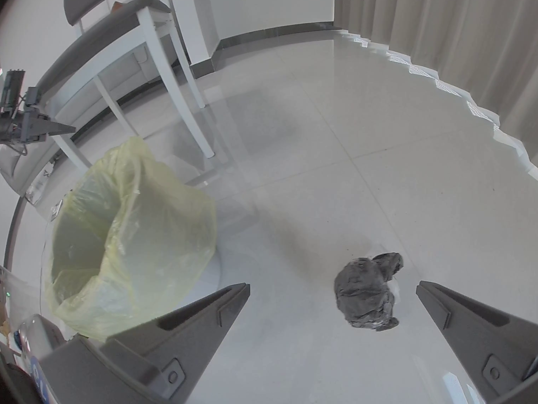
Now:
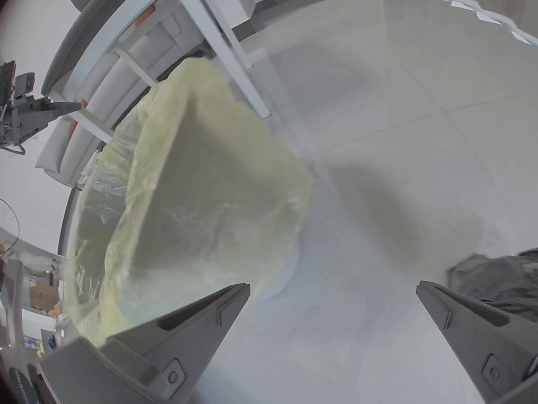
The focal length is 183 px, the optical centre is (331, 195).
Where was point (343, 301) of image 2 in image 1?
[304, 310]
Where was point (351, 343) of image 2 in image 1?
[312, 350]
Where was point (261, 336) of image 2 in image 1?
[228, 344]
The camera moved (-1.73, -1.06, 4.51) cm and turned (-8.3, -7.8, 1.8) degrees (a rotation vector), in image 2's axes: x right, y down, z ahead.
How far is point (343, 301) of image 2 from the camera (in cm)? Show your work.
Same point in image 1: (304, 310)
Lens distortion: too large to triangulate
Depth ≈ 25.8 cm
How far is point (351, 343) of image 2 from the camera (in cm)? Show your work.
Same point in image 1: (312, 350)
Lens distortion: too large to triangulate
Depth ≈ 22.9 cm
